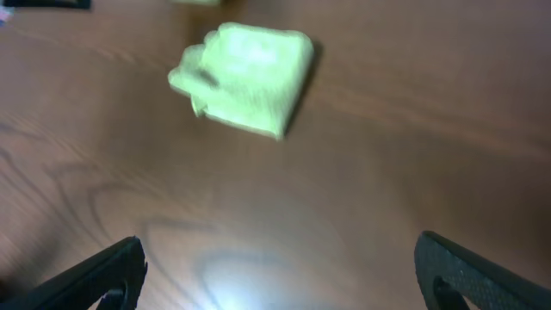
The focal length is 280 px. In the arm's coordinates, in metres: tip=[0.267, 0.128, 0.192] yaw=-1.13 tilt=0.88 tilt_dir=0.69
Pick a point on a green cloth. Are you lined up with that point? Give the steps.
Green cloth: pixel (239, 73)
Going straight down, the gripper lands at: (332, 271)
Offset right in the image ≈ -0.091 m
Offset up in the image ≈ 0.224 m
Image right, in the arm's axes = (cos(yaw), sin(yaw)) = (cos(-1.13), sin(-1.13)) = (0.427, -0.904)
Image up, in the arm's axes = (-sin(yaw), cos(yaw)) = (0.904, 0.427)
Move = offset right × image right + offset up × image up = -0.091 × (0.427, -0.904) + 0.224 × (0.904, 0.427) = (0.164, 0.178) m
Target = tip + move = (0.267, 0.128) + (0.164, 0.178) = (0.431, 0.306) m
Distance to move = √(0.164² + 0.178²) = 0.242 m
Lined up (within 0.02 m)? 0.242 ≥ 0.02, so no
